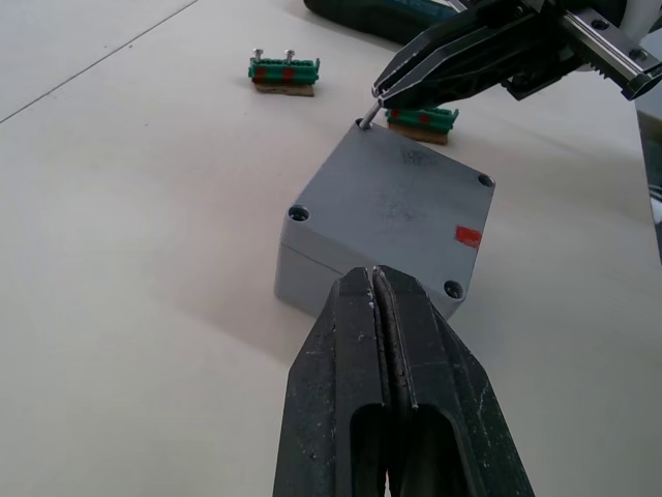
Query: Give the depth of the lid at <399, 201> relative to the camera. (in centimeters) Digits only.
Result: 16.8
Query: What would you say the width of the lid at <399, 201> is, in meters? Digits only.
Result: 0.074
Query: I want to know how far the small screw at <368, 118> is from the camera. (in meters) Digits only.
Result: 0.189
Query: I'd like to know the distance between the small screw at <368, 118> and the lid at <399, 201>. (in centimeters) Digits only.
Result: 4.7
